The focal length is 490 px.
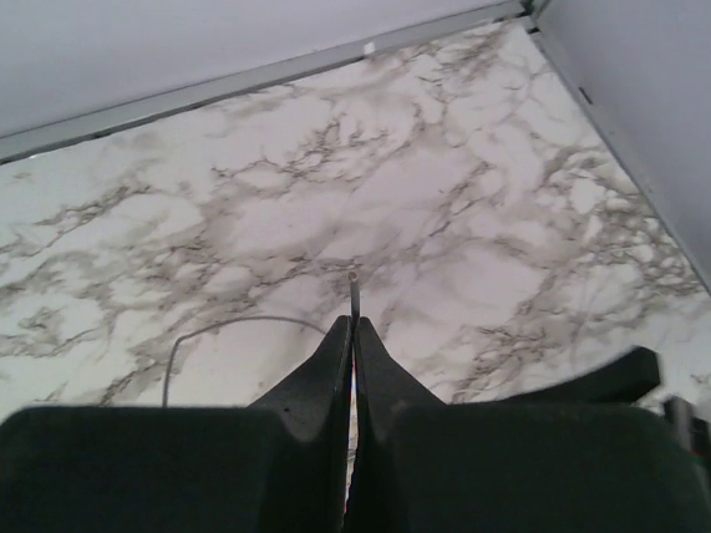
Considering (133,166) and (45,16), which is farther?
(133,166)

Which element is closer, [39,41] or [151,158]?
[39,41]

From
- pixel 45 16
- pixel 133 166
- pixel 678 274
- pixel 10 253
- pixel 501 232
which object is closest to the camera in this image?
pixel 45 16

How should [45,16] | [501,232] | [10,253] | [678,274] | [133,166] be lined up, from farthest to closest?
[678,274], [501,232], [133,166], [10,253], [45,16]

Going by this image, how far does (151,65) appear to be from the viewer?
482 millimetres

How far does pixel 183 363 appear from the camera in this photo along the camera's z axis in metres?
0.421

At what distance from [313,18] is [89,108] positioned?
0.254 meters

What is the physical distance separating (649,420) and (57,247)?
19.11 inches

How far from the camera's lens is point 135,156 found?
471 millimetres

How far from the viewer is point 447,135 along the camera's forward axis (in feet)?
1.860

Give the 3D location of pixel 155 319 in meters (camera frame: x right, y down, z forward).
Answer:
(-0.175, 0.046, 0.427)

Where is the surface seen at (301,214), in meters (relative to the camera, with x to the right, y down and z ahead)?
(-0.054, -0.052, 0.492)

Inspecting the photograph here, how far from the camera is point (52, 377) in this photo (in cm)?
39.4

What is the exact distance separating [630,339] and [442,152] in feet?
0.968

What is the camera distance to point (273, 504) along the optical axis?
38 millimetres

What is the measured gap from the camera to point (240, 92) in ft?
1.722

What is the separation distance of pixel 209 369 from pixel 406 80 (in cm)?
39.5

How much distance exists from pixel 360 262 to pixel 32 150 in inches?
12.82

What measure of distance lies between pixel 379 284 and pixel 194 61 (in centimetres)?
30.1

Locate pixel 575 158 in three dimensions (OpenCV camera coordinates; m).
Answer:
(0.275, -0.134, 0.602)

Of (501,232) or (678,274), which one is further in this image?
(678,274)

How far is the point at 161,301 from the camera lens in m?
0.433

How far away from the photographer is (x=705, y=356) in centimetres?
55.0
